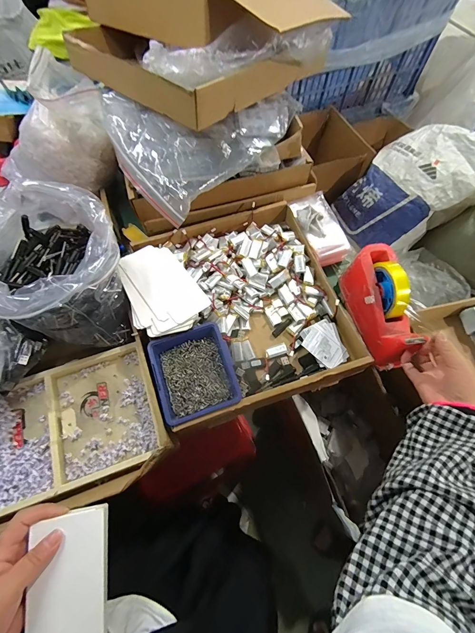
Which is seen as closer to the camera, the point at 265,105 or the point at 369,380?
the point at 265,105

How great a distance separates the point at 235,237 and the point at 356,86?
1.19m

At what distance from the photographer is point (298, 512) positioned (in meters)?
1.10

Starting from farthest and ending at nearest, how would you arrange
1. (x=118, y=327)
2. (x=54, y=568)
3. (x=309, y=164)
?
(x=309, y=164), (x=118, y=327), (x=54, y=568)

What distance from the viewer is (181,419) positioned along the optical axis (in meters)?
0.46

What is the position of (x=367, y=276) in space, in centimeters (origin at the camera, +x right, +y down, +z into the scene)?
(22.4, -6.9, 51.5)

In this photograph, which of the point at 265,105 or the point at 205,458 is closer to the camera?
the point at 265,105

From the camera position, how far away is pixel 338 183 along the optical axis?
124.5 cm

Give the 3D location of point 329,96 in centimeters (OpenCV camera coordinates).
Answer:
(39.0, -93.7, 127.0)

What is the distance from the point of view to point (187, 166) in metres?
0.54

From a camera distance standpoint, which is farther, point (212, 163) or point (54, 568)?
point (212, 163)

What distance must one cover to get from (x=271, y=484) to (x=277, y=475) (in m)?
0.04

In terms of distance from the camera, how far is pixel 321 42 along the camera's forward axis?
20.70 inches

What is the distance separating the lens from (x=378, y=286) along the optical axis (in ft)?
1.68

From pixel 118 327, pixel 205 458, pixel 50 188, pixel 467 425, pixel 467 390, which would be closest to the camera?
pixel 467 425

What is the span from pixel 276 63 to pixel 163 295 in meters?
0.45

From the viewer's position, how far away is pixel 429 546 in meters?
0.27

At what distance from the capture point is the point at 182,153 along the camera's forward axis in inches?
20.89

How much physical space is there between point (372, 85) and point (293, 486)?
1.72 meters

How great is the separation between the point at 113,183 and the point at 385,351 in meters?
0.67

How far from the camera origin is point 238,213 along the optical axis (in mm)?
638

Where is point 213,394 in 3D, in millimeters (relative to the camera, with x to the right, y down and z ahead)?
(-39, 127, 488)

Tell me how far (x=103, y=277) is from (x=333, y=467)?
99.5 cm
